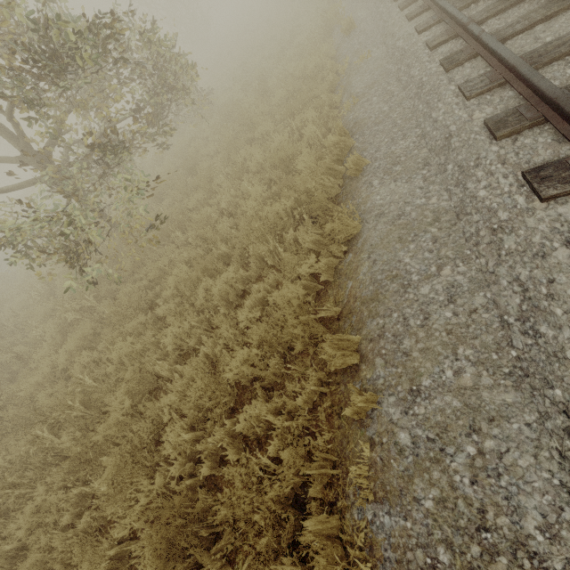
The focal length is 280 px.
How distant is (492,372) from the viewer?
6.60ft

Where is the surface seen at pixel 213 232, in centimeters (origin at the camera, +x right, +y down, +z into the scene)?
(-143, -104, 567)

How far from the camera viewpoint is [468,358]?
7.01 ft

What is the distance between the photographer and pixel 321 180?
456 cm

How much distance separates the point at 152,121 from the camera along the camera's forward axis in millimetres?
7172

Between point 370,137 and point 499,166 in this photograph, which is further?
point 370,137

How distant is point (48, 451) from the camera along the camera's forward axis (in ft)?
14.6

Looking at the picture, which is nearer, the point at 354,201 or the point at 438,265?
the point at 438,265

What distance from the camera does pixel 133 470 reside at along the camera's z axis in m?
3.29

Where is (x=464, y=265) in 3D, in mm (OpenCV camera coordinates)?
(1614, -172, 2562)

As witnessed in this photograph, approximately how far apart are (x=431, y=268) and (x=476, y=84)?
2773 mm

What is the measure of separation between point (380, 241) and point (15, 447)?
6469 mm

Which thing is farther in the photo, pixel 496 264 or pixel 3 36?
pixel 3 36

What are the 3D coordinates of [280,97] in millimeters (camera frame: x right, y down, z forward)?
(-157, -6018, 9148)

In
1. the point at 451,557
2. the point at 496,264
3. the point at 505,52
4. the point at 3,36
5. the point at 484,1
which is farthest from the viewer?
the point at 484,1

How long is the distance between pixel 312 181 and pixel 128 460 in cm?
449

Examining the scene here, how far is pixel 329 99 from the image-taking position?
22.5 ft

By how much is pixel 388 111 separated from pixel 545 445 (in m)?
4.88

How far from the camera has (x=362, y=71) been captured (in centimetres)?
623

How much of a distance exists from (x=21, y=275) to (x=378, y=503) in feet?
51.7

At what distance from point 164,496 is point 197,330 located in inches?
82.8

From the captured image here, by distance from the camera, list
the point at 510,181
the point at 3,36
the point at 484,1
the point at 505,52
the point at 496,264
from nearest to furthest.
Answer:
the point at 496,264 < the point at 510,181 < the point at 505,52 < the point at 3,36 < the point at 484,1

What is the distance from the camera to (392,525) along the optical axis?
6.23 ft
